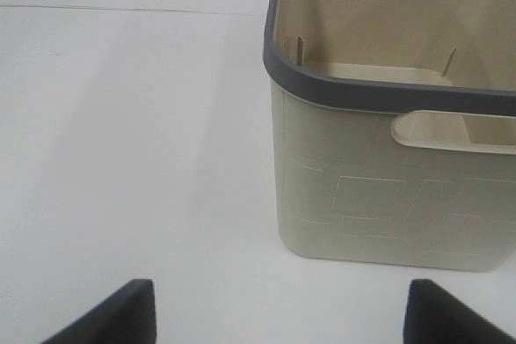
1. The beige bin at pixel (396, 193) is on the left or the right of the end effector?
Looks like right.
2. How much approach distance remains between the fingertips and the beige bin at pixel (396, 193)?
Around 18.9 centimetres to go.
